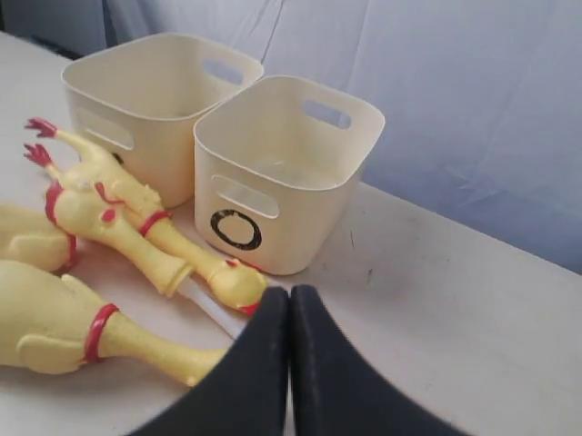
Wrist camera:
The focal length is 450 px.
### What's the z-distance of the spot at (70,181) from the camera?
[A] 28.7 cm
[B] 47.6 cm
B

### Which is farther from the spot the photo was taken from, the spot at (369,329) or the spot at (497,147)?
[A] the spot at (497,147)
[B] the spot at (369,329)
A

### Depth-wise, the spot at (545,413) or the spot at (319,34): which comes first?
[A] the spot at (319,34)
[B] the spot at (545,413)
B

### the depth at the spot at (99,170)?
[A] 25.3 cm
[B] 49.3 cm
B

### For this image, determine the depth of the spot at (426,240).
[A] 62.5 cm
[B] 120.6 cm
A

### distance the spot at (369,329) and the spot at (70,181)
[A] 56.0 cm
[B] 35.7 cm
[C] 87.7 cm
B

